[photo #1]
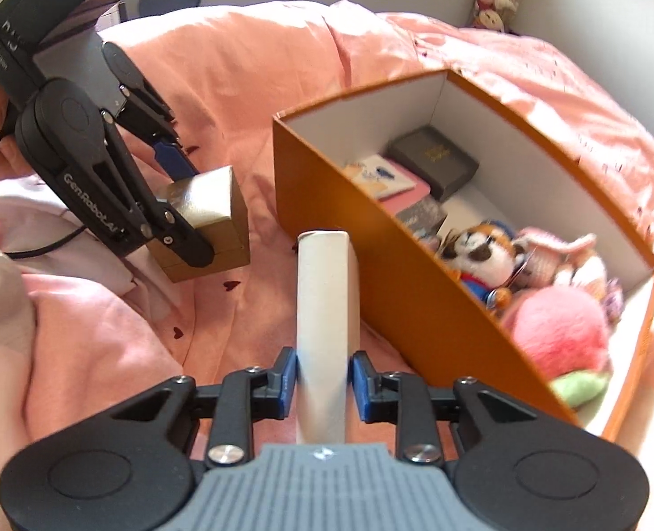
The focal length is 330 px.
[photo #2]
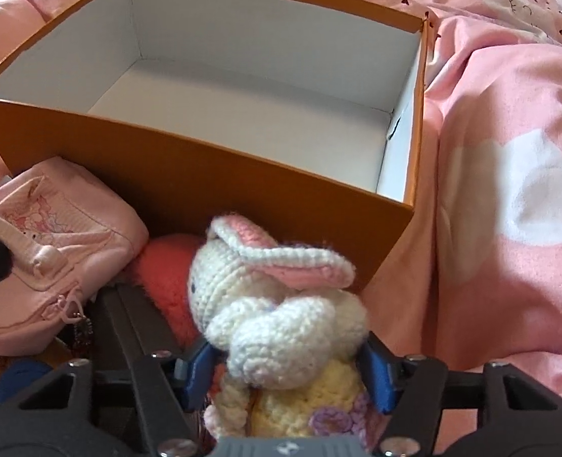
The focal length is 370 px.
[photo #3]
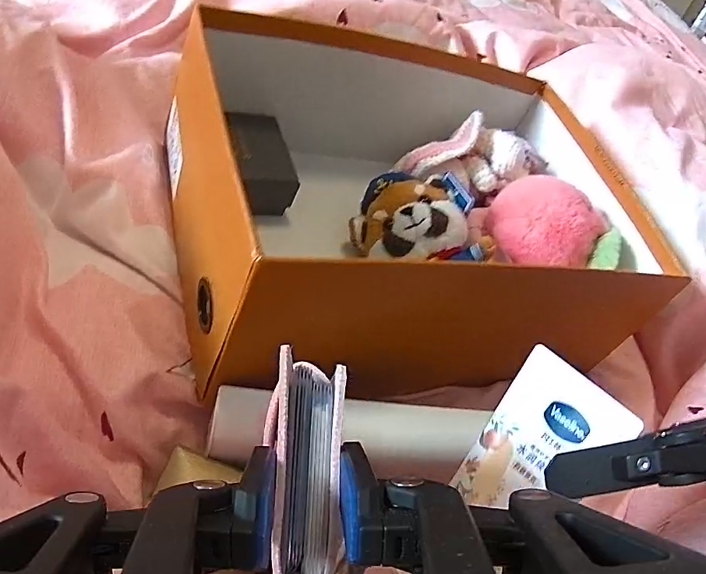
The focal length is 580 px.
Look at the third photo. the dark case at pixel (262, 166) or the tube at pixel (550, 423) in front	tube
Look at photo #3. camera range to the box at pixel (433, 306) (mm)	264
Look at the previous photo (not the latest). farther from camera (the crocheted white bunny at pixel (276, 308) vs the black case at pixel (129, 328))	black case
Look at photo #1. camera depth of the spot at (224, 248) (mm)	202
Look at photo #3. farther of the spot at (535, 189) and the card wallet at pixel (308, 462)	spot at (535, 189)
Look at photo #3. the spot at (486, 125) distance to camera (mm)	470
